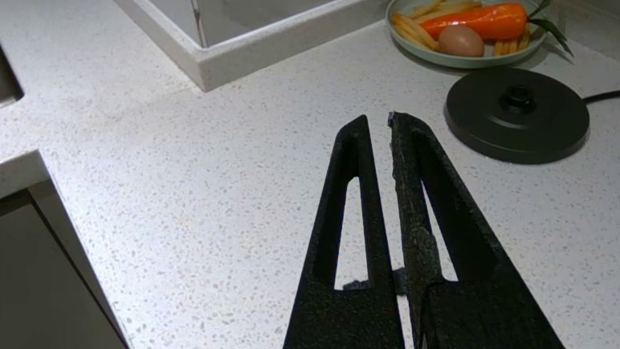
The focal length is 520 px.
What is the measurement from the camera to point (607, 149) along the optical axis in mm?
469

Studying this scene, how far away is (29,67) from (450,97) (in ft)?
1.64

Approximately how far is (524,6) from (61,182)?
1.856 feet

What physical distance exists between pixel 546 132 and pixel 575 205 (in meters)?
0.08

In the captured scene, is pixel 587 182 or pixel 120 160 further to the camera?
pixel 120 160

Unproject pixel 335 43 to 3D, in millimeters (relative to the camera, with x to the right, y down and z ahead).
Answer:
(32, -163, 638)

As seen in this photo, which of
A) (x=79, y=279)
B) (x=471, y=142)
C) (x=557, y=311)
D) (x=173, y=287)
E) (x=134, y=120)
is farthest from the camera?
(x=79, y=279)

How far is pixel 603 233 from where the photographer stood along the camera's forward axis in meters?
0.40

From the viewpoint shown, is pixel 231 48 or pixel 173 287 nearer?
pixel 173 287

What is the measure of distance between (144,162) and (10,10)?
43.6 centimetres

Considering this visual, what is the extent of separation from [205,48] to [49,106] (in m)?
0.18

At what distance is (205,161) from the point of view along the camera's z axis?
50.1 centimetres

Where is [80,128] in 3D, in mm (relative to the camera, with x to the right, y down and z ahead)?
(-237, -49, 552)

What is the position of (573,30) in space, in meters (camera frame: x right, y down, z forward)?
(0.323, -0.177, 0.603)

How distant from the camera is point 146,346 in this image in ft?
1.22

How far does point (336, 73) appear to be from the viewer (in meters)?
0.59

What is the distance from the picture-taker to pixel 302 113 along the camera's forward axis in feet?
1.78

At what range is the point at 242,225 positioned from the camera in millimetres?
441

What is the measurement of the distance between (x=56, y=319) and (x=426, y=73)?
55.7cm

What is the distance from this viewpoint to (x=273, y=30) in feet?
1.95

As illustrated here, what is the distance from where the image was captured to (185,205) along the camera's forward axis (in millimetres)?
464

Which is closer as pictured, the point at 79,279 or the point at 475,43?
the point at 475,43

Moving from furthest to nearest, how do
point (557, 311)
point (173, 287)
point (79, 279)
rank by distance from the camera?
point (79, 279) → point (173, 287) → point (557, 311)
